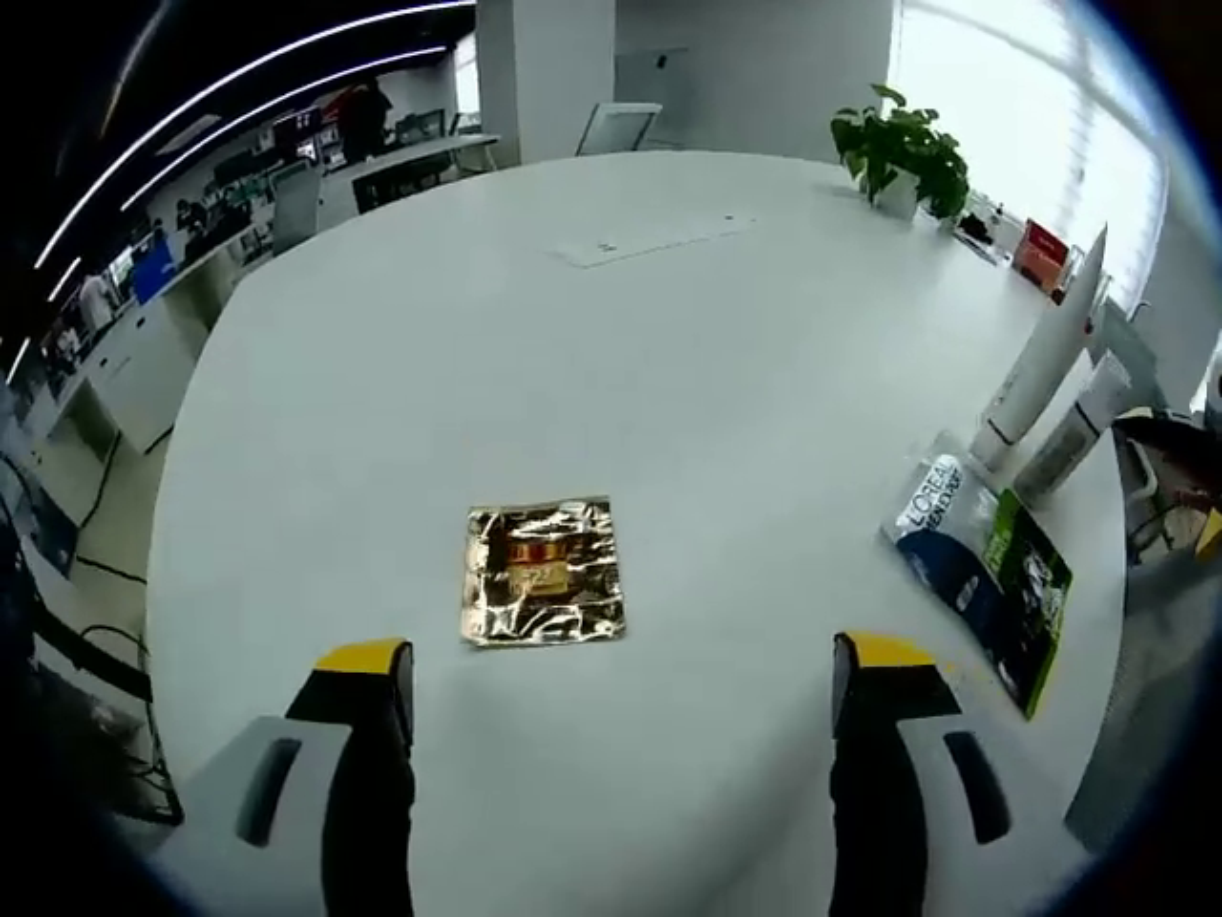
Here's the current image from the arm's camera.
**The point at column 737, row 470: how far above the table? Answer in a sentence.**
Relative to the table, the height of the point at column 737, row 470 is 0 centimeters.

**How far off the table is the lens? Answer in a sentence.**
The lens's height over the table is 15 centimeters.

